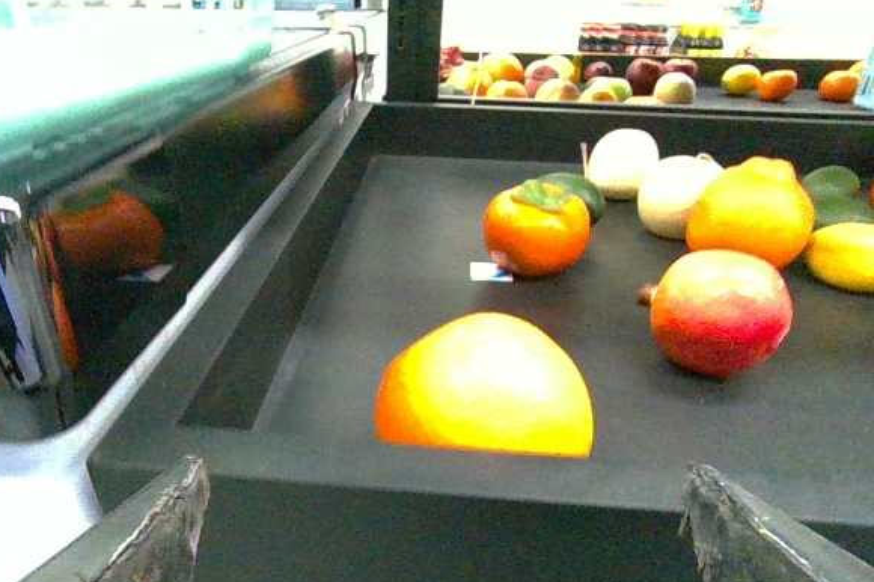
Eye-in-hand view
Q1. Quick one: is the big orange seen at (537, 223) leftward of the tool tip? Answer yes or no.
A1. no

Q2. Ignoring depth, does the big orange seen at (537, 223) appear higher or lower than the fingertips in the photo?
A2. higher

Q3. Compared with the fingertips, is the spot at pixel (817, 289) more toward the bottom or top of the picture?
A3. top

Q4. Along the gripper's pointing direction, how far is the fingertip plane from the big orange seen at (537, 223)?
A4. 385 mm

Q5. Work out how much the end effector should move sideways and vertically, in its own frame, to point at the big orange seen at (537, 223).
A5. right: 105 mm, down: 78 mm

